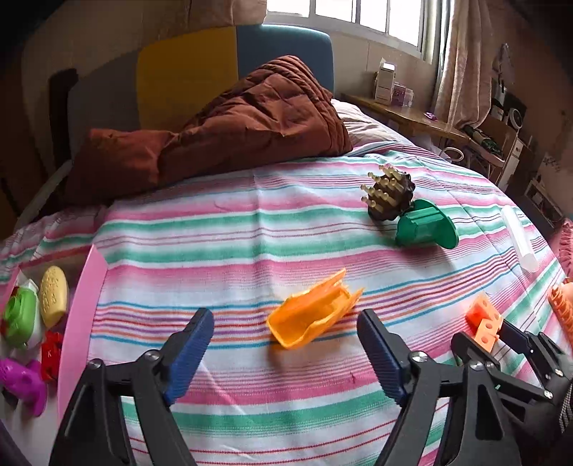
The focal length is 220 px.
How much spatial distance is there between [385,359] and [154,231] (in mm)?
227

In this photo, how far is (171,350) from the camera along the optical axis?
7.3 centimetres

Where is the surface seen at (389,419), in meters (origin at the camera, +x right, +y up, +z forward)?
(0.067, -0.107, 0.097)

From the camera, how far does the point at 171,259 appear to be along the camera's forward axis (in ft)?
0.590

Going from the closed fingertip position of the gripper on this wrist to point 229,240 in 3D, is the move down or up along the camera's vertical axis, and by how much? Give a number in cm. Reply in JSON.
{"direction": "up", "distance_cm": 4.4}

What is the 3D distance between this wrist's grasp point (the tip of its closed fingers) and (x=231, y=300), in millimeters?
47

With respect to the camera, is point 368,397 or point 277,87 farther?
point 277,87

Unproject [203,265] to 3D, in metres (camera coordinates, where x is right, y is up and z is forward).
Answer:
(-0.069, -0.012, 0.178)

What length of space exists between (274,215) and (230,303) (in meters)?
0.106

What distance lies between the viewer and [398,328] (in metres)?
0.146

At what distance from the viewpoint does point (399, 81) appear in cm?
91.2

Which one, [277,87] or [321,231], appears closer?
[321,231]

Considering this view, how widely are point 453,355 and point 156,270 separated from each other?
26.3 centimetres

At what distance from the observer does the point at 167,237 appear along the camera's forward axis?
19.8cm

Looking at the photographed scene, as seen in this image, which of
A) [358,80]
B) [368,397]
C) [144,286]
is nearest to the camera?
[368,397]

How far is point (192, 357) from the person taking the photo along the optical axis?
0.264ft

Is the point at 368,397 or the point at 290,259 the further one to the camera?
the point at 290,259

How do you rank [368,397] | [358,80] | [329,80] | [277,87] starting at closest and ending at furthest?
[368,397], [277,87], [329,80], [358,80]

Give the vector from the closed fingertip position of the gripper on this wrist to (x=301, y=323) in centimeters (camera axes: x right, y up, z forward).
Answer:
(1.2, -1.5, 1.4)

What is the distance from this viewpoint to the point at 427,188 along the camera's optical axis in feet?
0.944

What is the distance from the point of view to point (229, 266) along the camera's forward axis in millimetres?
178

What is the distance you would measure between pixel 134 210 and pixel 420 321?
0.324m

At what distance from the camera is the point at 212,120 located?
0.835ft

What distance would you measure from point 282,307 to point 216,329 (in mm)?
49

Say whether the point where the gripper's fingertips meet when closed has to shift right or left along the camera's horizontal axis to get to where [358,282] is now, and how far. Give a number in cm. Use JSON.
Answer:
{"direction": "right", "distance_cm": 6.2}

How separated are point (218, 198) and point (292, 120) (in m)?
0.181

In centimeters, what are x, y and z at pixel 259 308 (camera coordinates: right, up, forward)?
(-1.8, -4.1, 15.4)
